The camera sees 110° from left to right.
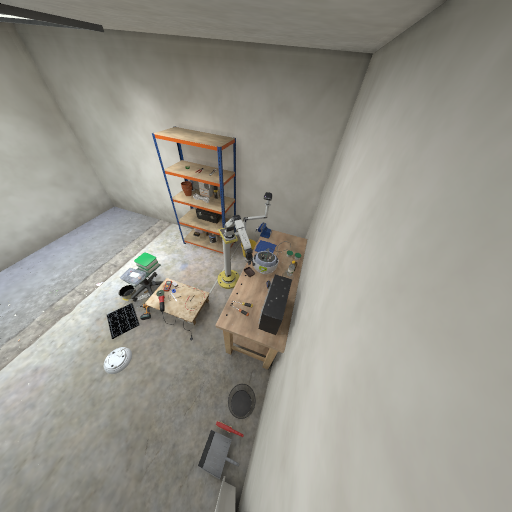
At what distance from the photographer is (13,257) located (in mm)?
2811

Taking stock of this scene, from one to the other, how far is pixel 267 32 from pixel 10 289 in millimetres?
4272

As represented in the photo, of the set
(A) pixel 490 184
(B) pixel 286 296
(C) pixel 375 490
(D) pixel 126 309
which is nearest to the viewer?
(A) pixel 490 184

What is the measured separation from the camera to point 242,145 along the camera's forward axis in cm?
233.7

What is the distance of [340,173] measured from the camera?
133.6 cm

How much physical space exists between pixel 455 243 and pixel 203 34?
2425 millimetres

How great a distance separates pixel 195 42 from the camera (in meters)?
1.818

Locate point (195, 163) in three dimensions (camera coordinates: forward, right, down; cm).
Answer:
(270.3, -91.2, -139.4)

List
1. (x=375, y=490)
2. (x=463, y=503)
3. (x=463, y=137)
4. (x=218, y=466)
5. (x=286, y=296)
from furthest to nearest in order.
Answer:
1. (x=218, y=466)
2. (x=286, y=296)
3. (x=463, y=137)
4. (x=375, y=490)
5. (x=463, y=503)

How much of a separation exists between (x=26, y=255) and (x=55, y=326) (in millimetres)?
1679

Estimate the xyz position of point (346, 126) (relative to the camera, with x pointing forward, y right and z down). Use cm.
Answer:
(186.2, 94.0, -134.5)

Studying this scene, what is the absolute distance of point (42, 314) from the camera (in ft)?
7.702

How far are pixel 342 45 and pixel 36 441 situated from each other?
4109mm

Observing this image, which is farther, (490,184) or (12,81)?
(12,81)

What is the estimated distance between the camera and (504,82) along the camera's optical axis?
23.1 centimetres

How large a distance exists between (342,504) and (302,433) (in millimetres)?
300

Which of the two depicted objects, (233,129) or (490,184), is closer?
(490,184)

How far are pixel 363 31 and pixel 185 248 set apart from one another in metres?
3.247

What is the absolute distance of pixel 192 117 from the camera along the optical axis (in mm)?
2302

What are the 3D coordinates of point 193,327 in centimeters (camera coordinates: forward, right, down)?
(238.6, -83.2, 95.1)

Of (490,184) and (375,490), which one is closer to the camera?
(490,184)

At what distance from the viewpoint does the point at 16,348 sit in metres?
2.068

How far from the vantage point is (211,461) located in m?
1.596
